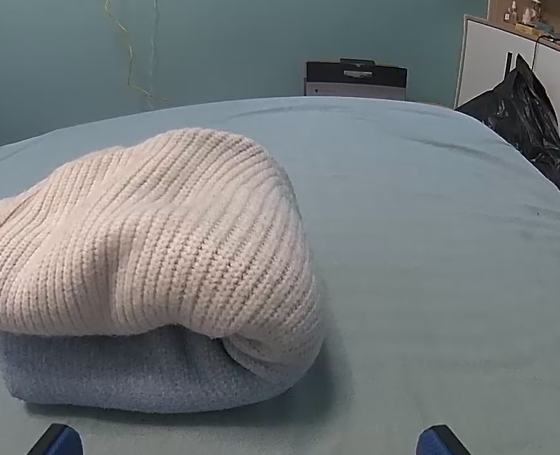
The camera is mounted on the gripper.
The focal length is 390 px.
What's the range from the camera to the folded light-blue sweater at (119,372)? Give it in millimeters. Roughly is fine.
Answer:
205
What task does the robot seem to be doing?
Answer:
Folding or handling clothes
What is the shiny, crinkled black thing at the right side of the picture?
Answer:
It looks like a black plastic bag.
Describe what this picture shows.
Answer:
A folded cream and blue ribbed knit lies on a pale blue-green covered surface, with a blue-green wall, a dark box-like object and a white cabinet behind it.
